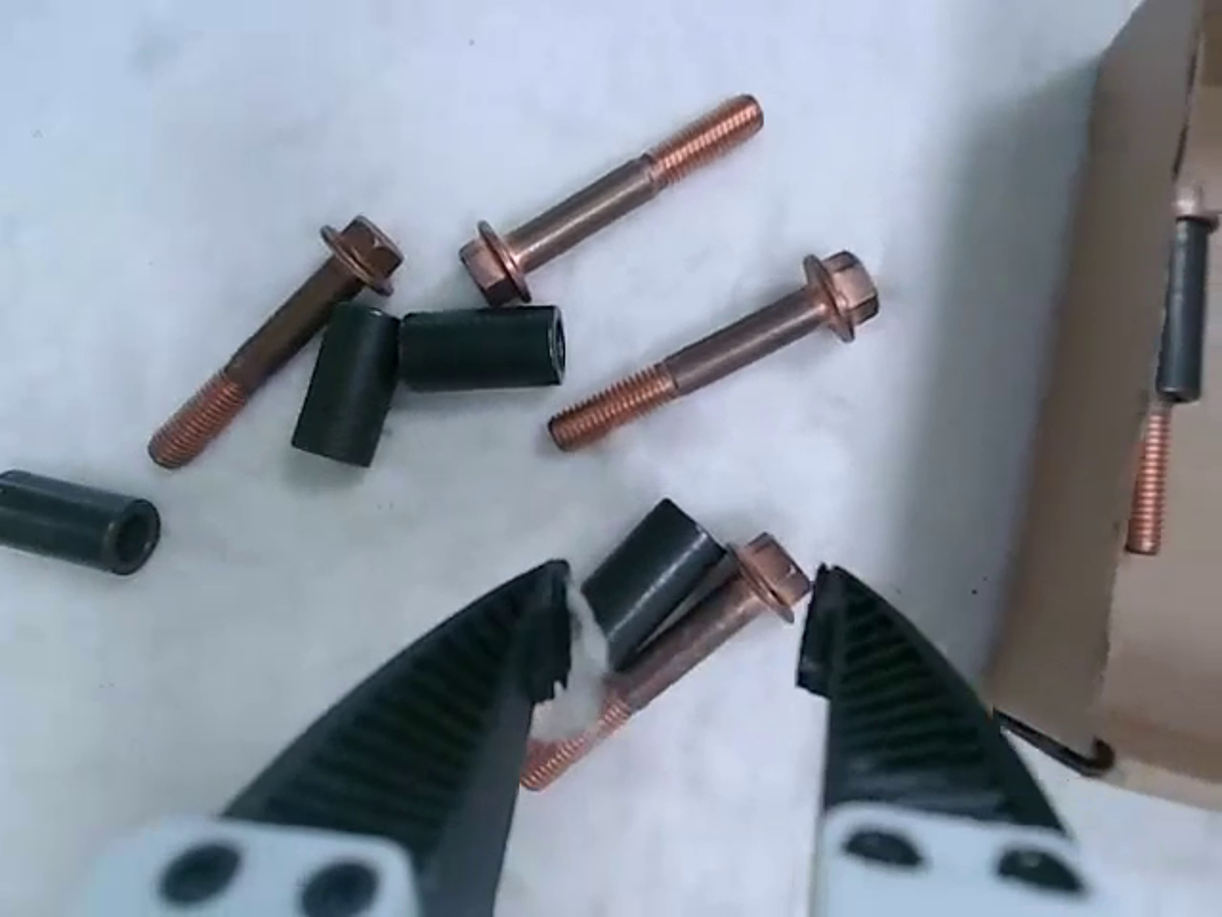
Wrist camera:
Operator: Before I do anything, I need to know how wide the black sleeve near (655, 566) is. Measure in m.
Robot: 0.017 meters
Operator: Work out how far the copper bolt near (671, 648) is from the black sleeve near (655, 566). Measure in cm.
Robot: 1.8 centimeters
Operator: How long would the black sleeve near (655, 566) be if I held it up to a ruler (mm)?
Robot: 28 millimeters
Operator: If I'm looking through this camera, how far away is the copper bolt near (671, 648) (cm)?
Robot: 17.4 centimeters
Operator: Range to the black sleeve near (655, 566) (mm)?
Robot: 171 millimeters
